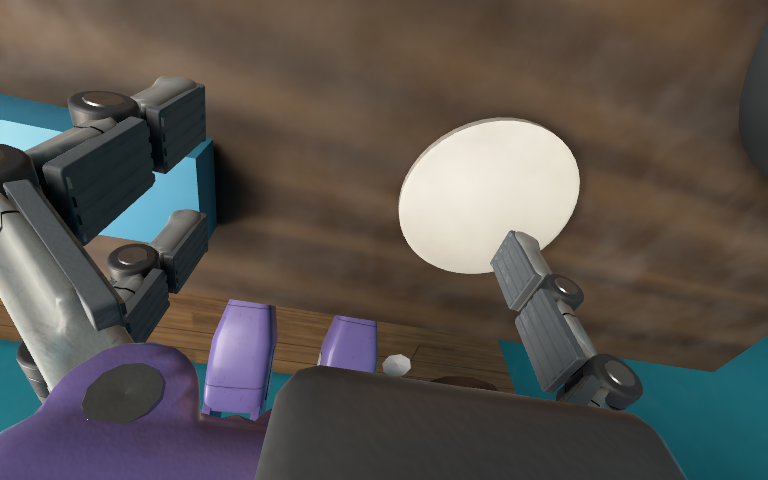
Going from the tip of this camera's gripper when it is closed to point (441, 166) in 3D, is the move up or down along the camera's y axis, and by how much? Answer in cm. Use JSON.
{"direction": "up", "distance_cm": 3.1}

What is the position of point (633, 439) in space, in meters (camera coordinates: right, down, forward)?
(0.019, 0.015, 0.027)

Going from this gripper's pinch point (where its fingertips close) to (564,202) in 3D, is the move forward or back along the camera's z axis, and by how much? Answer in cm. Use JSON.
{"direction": "forward", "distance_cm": 6.5}

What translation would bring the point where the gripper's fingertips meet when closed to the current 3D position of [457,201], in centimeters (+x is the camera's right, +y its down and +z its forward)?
(5.3, -1.2, 6.3)

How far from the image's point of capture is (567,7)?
16.2 cm

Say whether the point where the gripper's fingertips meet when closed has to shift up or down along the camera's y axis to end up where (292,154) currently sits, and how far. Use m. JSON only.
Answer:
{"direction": "up", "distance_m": 0.037}

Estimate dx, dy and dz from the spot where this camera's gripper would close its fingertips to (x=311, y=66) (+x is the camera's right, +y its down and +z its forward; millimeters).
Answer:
(-27, -74, 20)

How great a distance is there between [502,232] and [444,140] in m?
0.077

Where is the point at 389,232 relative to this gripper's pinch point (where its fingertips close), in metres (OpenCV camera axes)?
(0.012, 0.006, 0.083)

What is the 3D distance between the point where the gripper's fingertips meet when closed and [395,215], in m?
0.077

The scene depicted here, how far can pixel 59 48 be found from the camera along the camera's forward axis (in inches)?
6.53

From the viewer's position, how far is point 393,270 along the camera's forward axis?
258 mm

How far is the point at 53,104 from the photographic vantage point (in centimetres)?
18.1

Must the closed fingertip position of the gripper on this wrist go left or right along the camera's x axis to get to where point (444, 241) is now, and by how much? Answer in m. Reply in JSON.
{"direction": "right", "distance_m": 0.049}

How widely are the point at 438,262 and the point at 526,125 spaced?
0.336 ft

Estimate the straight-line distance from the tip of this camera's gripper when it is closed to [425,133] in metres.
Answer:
0.071

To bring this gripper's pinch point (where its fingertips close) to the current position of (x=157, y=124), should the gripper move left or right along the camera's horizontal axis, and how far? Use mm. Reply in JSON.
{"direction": "left", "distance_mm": 54}

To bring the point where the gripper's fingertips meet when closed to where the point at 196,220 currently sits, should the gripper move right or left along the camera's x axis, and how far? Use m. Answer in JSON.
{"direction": "left", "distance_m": 0.068}

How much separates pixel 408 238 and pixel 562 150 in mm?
103

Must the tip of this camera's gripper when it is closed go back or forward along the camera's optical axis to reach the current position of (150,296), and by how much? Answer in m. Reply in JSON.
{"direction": "back", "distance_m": 0.037}
